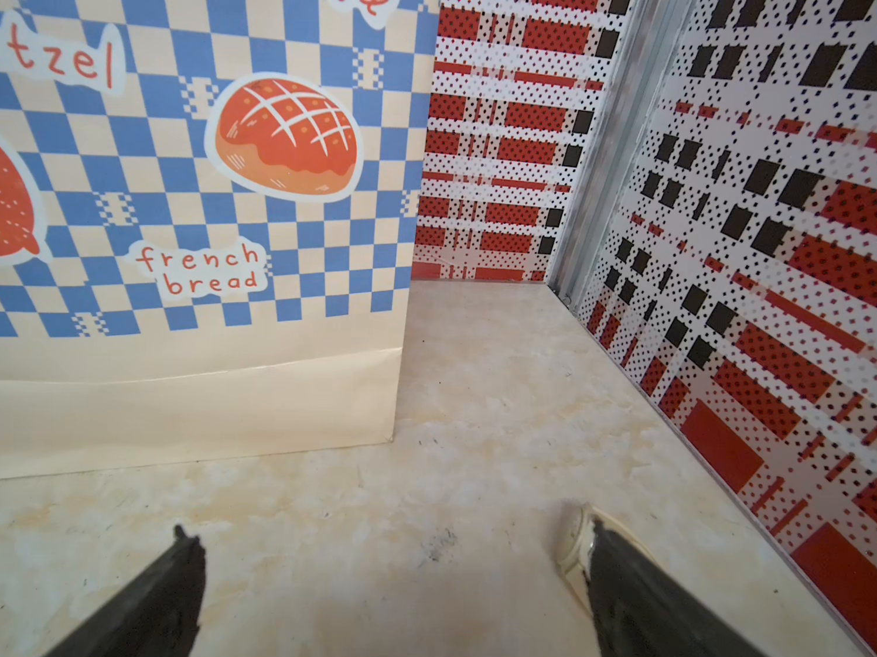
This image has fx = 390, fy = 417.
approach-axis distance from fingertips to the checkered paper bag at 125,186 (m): 0.093
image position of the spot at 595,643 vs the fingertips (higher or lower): lower
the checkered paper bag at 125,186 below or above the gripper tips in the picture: above
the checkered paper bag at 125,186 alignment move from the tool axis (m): left 0.098; up 0.071
